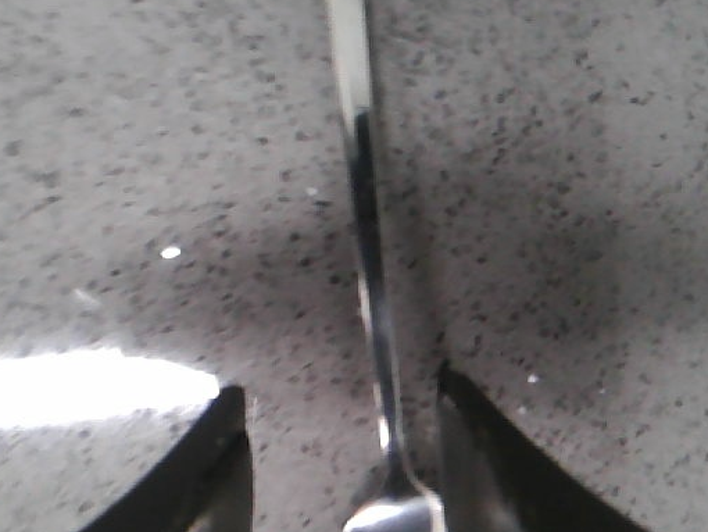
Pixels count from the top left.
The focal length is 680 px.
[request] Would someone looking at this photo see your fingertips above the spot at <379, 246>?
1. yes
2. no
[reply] 2. no
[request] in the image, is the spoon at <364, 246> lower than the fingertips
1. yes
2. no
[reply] 2. no
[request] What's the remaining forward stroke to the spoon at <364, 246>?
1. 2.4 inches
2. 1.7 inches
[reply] 1. 2.4 inches
